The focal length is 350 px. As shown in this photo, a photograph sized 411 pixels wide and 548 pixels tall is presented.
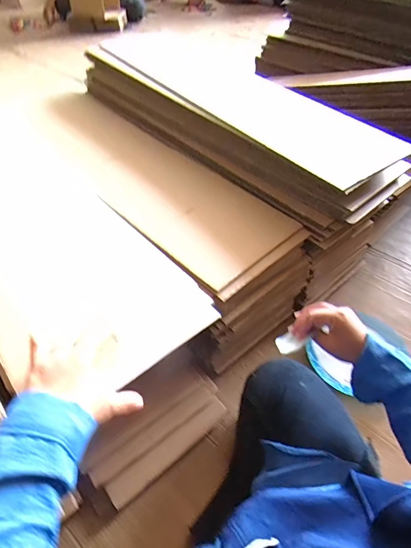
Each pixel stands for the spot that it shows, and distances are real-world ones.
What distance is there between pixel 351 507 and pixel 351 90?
148.3 cm

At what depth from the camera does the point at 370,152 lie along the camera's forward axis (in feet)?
3.058

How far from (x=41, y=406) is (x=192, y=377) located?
458mm

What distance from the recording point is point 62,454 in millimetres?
297

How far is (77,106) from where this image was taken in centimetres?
112.7

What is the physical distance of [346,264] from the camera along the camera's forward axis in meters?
0.973

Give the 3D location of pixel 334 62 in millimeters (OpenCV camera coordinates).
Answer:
(732, -1200, 2003)

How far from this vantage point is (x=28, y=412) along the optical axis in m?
0.304

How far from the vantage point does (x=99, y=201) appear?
73.8 centimetres

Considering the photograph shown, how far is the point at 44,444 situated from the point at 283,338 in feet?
1.266

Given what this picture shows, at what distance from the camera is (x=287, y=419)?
58.2 cm

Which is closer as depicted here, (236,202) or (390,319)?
(236,202)

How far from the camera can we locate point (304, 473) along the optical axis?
1.641 feet

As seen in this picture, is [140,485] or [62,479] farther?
[140,485]

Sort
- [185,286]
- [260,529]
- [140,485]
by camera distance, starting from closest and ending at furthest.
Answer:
[260,529] < [185,286] < [140,485]

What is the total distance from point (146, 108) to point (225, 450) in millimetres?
963

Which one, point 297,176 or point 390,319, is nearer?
point 297,176

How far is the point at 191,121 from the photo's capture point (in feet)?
3.074

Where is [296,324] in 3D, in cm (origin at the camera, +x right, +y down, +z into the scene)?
(14.4, 8.1, 56.0)

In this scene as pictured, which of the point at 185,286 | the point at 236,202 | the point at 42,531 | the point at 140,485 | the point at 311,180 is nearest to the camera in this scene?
the point at 42,531

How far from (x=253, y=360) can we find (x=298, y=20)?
1.903 m

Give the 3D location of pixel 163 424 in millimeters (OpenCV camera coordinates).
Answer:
(-83, 297, 694)

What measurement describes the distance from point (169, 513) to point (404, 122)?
141.6 cm
